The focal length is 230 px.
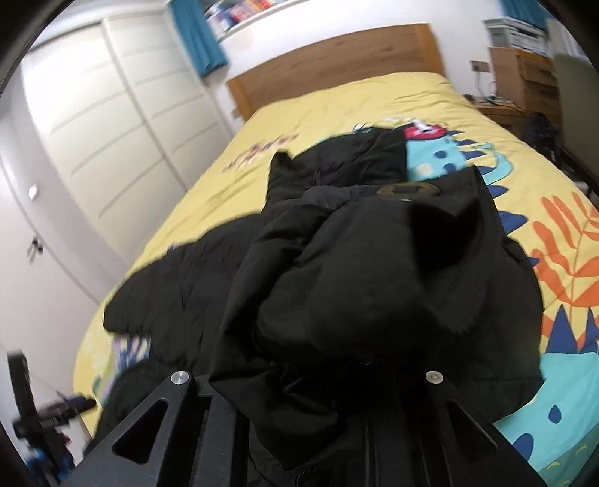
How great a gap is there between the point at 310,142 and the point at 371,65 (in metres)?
1.014

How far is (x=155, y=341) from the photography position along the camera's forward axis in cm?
29.3

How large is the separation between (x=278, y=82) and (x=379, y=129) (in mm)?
1479

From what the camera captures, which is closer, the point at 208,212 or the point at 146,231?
the point at 208,212

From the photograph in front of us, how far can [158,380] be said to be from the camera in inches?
9.89

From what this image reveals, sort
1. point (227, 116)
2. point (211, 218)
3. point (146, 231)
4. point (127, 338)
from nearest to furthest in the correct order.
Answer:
point (127, 338) < point (211, 218) < point (146, 231) < point (227, 116)

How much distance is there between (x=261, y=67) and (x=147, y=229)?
140.7 cm

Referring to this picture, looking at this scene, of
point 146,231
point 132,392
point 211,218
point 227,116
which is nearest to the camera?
point 132,392

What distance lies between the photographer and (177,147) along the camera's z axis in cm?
131.1

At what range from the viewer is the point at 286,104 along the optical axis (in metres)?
1.322

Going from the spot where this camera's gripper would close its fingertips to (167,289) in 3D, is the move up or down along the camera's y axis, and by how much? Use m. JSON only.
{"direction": "down", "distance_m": 0.031}

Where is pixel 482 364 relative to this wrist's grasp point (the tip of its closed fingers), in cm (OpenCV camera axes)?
(14.6, 5.3, 0.3)

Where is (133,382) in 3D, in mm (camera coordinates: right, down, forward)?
(-269, 201, 250)

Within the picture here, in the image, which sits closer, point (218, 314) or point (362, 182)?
point (218, 314)

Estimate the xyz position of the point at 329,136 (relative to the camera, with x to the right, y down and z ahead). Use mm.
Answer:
(98, -453, 794)

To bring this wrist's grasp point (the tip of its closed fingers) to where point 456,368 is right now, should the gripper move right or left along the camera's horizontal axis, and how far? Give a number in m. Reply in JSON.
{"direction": "right", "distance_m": 0.124}

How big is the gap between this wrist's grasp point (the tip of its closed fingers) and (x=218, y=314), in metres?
0.207

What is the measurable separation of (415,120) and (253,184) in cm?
62.8

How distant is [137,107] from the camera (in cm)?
95.9

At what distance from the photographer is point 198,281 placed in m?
0.376

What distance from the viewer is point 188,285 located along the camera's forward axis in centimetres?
38.2

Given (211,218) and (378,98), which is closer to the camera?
(211,218)

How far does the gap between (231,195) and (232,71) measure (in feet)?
4.944

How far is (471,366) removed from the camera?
13.6 cm

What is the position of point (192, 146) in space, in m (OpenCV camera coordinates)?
(-0.822, -0.805, 1.427)

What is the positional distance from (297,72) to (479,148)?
1.441m

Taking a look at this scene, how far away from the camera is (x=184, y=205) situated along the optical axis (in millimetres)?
896
